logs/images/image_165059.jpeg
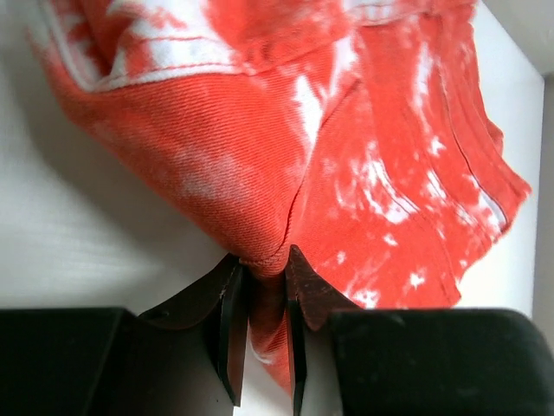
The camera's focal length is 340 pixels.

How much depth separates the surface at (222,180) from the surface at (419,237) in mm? 98mm
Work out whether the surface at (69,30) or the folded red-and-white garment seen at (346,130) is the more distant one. the folded red-and-white garment seen at (346,130)
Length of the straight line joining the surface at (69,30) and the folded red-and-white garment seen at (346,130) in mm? 121mm
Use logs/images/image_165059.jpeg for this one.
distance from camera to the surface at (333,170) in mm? 163mm
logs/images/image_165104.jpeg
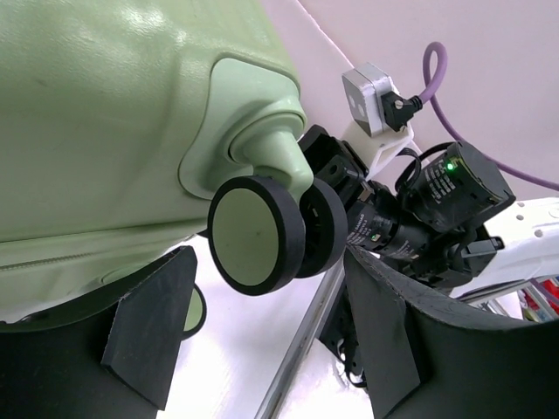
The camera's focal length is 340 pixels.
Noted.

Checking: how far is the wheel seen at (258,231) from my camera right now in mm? 148mm
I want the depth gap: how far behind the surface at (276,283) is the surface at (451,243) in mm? 162mm
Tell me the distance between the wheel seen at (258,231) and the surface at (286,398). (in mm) 269mm
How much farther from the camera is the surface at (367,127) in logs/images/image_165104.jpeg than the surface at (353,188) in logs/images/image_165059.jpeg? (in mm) 75mm
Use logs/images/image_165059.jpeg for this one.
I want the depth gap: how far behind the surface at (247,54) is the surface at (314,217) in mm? 28mm
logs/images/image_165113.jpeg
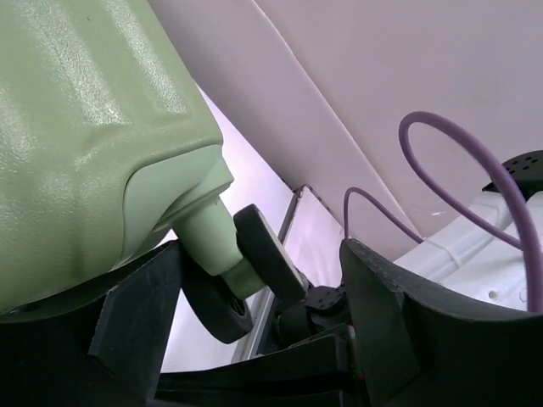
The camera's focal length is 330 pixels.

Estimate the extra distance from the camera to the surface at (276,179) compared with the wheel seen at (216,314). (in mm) 450mm
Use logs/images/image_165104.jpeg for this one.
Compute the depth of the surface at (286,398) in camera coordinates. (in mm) 347mm
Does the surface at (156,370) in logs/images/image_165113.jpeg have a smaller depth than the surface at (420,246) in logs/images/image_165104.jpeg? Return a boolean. true
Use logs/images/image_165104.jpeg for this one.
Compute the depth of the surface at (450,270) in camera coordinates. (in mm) 311mm
